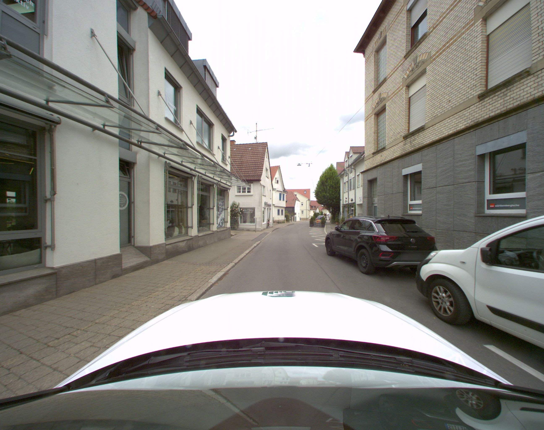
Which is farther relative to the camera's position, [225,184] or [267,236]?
[267,236]

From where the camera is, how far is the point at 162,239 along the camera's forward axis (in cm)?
648

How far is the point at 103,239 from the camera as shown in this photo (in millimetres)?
4425

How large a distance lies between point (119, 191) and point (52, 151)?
138cm

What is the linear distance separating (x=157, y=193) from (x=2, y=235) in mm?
3332

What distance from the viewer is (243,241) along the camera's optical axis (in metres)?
11.7

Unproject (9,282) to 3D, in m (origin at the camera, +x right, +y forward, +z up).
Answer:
(-3.97, 3.04, -1.01)

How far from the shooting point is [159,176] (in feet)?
20.9

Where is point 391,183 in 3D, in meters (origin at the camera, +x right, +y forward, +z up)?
(5.42, 9.51, 1.41)

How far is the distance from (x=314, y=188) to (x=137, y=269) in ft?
115

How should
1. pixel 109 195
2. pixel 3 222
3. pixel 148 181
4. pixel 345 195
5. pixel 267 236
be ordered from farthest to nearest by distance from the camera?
pixel 345 195 > pixel 267 236 > pixel 148 181 > pixel 109 195 > pixel 3 222

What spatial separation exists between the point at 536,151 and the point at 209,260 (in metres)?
8.69

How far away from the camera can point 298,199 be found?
58.6m

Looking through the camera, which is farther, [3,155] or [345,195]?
[345,195]

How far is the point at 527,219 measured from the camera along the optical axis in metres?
2.25

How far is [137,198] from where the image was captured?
5934mm

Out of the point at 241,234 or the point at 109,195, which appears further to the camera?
the point at 241,234

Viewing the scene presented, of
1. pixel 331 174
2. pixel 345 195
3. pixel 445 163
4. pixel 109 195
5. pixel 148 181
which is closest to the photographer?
pixel 109 195

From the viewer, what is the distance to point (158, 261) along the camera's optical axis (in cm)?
613

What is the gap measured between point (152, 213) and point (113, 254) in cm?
165

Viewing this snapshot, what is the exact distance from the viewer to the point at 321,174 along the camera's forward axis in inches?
1431

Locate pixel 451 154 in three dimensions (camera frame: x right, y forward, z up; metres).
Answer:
(5.57, 6.44, 1.85)

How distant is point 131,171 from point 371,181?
11.4 meters
